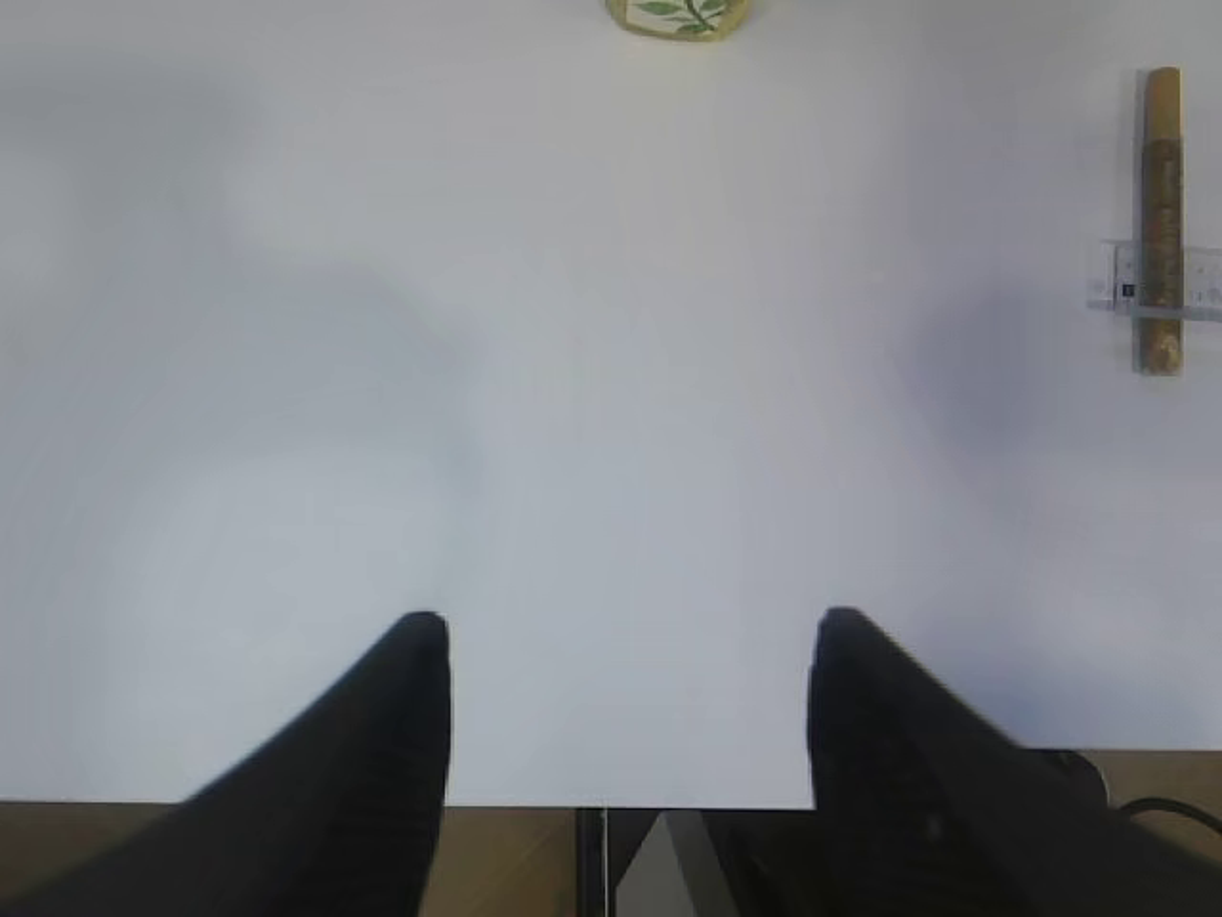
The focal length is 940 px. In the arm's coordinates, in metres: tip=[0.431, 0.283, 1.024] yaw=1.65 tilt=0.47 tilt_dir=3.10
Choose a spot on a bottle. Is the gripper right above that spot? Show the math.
Bottle: at (680, 27)
Spot straight below the gripper: (581, 569)
Offset right in the image ≈ 0.039 m
Offset up in the image ≈ 0.222 m
Image right, in the arm's axes = (cos(yaw), sin(yaw)) = (cos(1.65), sin(1.65)) = (-0.079, 0.997)
Image up, in the arm's axes = (-sin(yaw), cos(yaw)) = (-0.997, -0.079)
Move = offset right * image right + offset up * image up = 0.039 * (-0.079, 0.997) + 0.222 * (-0.997, -0.079) = (-0.224, 0.021) m
New position = tip + move = (0.431, 0.283) + (-0.224, 0.021) = (0.207, 0.304) m
Length of the move = sqrt((-0.224)^2 + 0.021^2) = 0.225 m
Lined up (within 0.02 m)? 0.225 >= 0.02, so no
